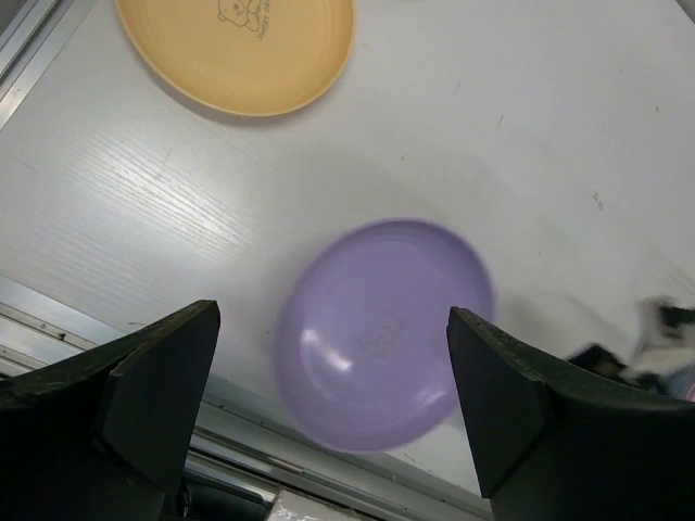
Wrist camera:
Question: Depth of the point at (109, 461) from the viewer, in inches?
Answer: 3.3 inches

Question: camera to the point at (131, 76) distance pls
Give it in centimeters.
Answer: 34.3 centimeters

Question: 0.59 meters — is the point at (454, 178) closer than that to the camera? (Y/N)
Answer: Y

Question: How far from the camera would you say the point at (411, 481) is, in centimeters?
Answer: 45.5 centimeters

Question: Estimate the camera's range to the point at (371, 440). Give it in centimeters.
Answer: 35.9 centimeters

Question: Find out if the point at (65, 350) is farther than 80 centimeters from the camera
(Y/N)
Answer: N

